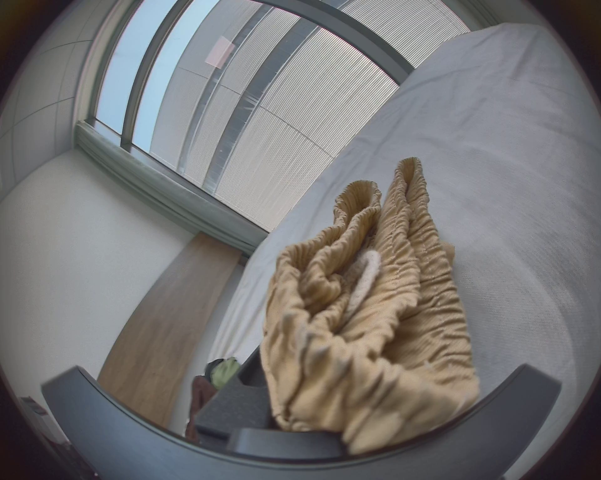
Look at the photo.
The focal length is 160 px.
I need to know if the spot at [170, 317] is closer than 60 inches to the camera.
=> yes
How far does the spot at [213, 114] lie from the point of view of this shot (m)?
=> About 0.798 meters from the camera.
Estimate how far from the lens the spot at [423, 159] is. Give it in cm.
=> Its depth is about 19.7 centimeters.
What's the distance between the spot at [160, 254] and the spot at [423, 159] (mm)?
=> That's roughly 1391 millimeters.
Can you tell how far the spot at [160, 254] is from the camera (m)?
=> Estimated at 0.918 meters.
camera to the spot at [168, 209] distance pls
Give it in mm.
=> 1046 millimeters, roughly.
